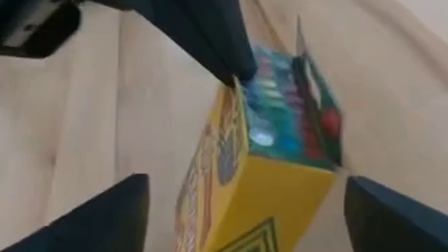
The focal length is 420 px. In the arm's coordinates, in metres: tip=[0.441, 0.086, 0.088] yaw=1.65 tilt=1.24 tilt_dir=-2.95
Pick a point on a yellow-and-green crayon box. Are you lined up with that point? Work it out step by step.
Yellow-and-green crayon box: pixel (265, 161)
Spot straight below the gripper: (275, 241)
Offset right in the image ≈ 0.004 m
Offset up in the image ≈ 0.009 m
Image right, in the arm's axes = (cos(yaw), sin(yaw)) = (cos(1.65), sin(1.65)) = (-0.079, 0.997)
Image up, in the arm's axes = (-sin(yaw), cos(yaw)) = (-0.997, -0.079)
Move = offset right × image right + offset up × image up = 0.004 × (-0.079, 0.997) + 0.009 × (-0.997, -0.079) = (-0.009, 0.003) m
New position = tip + move = (0.441, 0.086) + (-0.009, 0.003) = (0.432, 0.089) m
Length of the move = √((-0.009)² + 0.003²) = 0.009 m
Lined up (within 0.02 m)? 0.009 < 0.02, so yes
